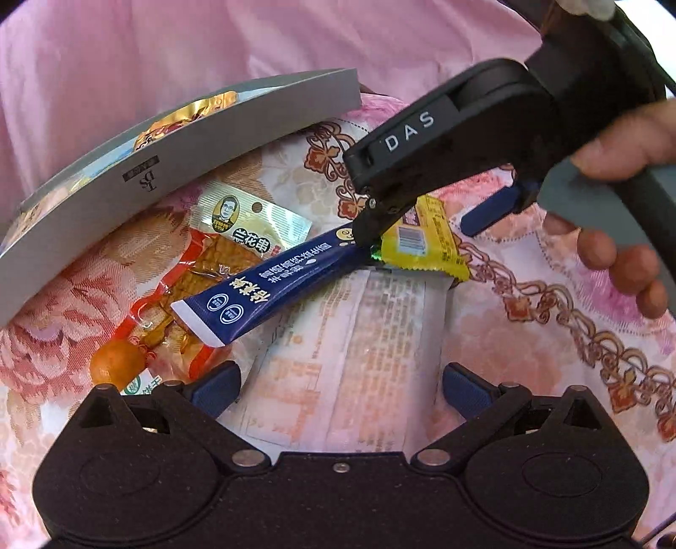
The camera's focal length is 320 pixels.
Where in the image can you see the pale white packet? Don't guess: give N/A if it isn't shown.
347,359

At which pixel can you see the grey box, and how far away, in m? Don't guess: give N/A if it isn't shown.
168,168, 0.15 metres

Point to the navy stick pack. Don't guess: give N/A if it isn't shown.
270,283

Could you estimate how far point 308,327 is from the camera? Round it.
Around 0.15 metres.

